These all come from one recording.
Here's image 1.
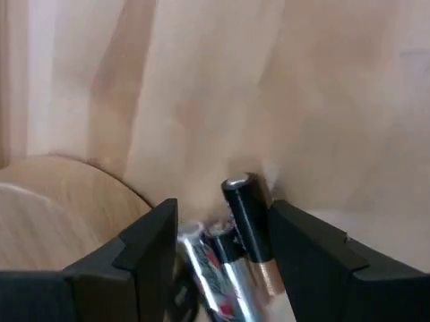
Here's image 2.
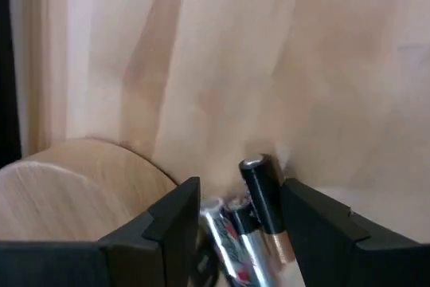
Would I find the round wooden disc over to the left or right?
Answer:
Left
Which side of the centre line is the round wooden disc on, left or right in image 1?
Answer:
Left
